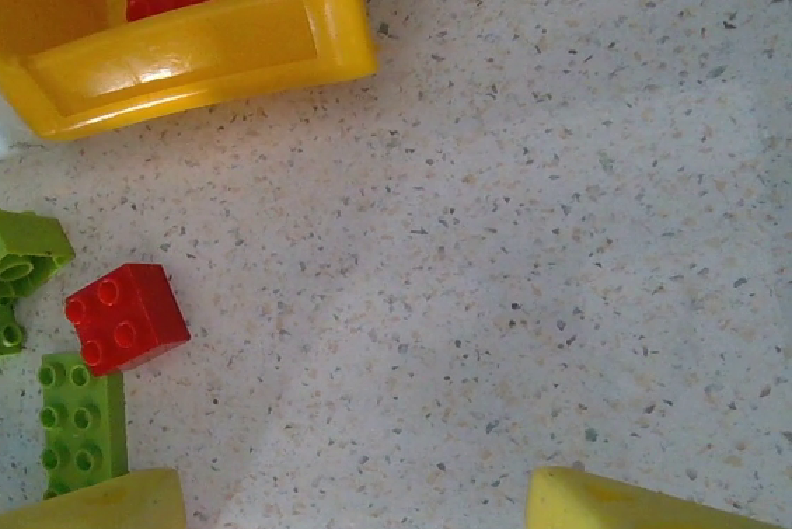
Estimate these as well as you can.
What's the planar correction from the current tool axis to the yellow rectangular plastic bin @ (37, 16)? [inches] It's 4.0 in left and 2.9 in up.
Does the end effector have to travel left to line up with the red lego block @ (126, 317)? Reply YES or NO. YES
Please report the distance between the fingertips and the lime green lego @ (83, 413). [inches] It's 6.1 in.
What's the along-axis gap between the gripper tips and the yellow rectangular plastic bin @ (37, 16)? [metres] 0.128 m.
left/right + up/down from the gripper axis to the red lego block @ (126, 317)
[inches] The alignment correction needed for the red lego block @ (126, 317) in the gripper's own frame is 3.1 in left and 0.8 in down.
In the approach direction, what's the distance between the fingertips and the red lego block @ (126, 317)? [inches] 3.9 in or so.
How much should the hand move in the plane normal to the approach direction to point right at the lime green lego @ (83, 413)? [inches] The gripper should go 4.0 in left and 2.4 in down.
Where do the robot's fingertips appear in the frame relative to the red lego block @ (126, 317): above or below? In the frame, the robot's fingertips are below the red lego block @ (126, 317).
